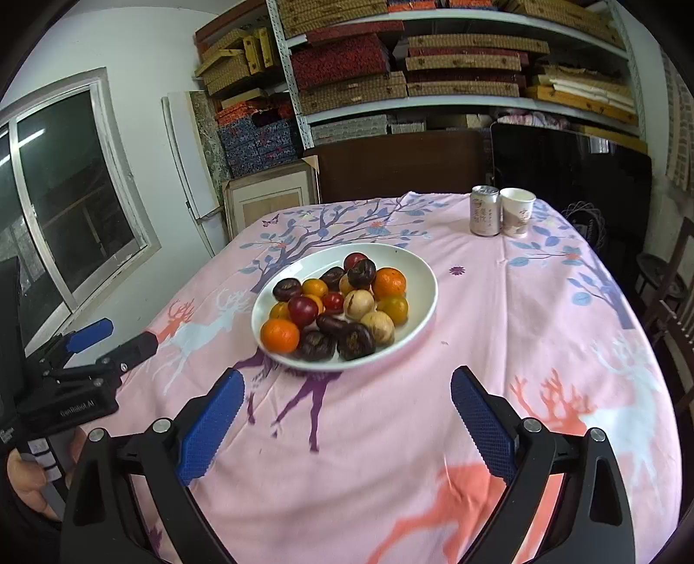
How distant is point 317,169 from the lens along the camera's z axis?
4.094 feet

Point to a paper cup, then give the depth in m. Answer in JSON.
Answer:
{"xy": [516, 211], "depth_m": 0.409}

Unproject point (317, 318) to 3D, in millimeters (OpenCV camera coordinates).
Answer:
(-37, 26, 313)

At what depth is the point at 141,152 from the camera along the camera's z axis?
3.044 feet

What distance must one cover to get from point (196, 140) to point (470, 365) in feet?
5.741

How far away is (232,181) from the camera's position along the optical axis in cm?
141.1

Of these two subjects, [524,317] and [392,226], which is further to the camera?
[392,226]

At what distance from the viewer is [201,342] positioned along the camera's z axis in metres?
0.378

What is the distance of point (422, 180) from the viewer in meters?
1.157

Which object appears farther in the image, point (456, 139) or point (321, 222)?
point (456, 139)

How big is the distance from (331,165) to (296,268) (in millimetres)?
1016

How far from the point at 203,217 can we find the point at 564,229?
169.9cm

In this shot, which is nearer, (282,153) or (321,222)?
(321,222)

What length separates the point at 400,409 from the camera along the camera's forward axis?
0.801 ft

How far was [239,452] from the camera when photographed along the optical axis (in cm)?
22.9

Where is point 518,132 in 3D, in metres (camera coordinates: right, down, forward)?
(0.717, -0.688, 0.798)

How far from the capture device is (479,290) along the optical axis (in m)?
0.353

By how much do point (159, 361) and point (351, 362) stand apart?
33.3 cm
